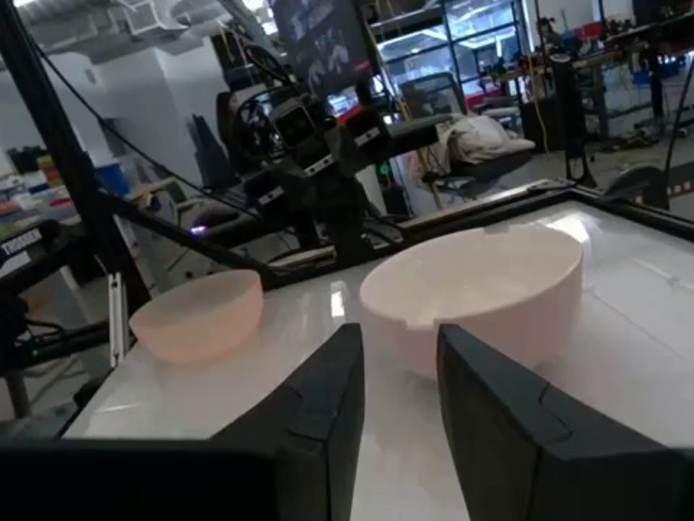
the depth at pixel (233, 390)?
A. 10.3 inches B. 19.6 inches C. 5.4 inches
B
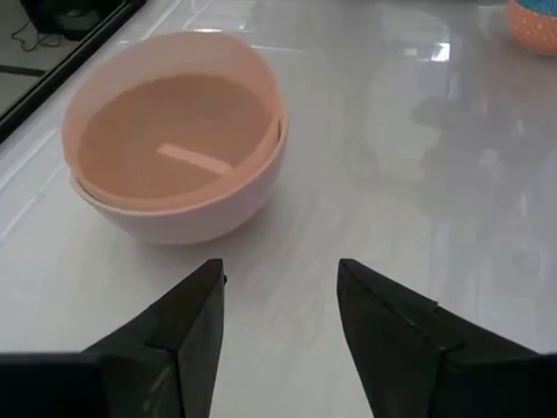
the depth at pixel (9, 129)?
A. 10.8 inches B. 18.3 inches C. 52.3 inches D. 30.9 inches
B
